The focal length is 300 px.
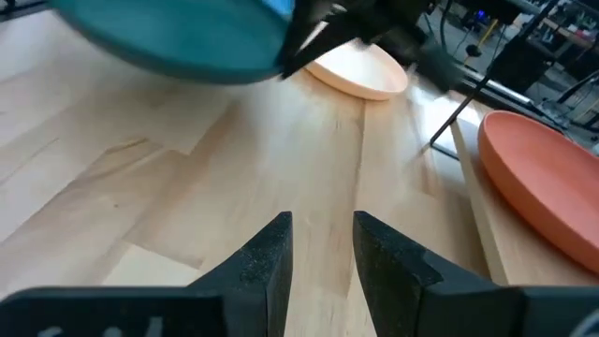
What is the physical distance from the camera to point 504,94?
1.941ft

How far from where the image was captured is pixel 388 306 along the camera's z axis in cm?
7.8

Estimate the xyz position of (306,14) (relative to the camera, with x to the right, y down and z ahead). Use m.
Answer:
(0.006, -0.103, 0.200)

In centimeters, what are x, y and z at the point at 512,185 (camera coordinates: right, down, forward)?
(16.1, 1.1, 22.6)

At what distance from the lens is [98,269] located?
0.507 ft

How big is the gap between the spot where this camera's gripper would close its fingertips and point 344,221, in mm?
134

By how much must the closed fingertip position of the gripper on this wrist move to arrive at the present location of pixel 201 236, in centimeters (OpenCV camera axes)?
(-7.0, 2.2, 7.8)

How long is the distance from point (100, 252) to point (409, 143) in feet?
1.048

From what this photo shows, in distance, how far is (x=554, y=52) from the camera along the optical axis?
3379mm

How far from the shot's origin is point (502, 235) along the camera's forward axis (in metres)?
0.220

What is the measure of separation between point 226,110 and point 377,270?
0.227 metres

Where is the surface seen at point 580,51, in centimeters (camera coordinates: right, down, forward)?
(302.2, -127.9, 321.6)

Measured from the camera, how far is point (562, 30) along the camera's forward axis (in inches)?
133.06

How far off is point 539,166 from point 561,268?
125mm

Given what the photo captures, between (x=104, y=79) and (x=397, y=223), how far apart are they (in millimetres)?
273

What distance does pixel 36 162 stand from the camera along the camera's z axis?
0.180 m

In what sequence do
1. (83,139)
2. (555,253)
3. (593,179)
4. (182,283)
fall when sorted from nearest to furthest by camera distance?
(182,283), (83,139), (555,253), (593,179)

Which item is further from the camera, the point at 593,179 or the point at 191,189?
the point at 593,179

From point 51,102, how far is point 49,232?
0.356 ft

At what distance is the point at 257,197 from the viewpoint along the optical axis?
22.3 cm

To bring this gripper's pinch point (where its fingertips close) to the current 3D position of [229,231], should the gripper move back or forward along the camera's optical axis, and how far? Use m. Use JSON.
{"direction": "forward", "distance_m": 0.087}

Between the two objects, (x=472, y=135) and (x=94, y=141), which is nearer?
(x=94, y=141)

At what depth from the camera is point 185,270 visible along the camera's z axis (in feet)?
0.557

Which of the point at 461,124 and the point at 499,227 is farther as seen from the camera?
the point at 461,124

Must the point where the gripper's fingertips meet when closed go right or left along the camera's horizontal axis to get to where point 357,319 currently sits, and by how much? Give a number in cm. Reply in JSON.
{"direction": "right", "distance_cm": 2.6}

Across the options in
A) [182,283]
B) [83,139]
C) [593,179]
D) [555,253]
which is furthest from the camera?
[593,179]

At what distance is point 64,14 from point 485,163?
1.040ft
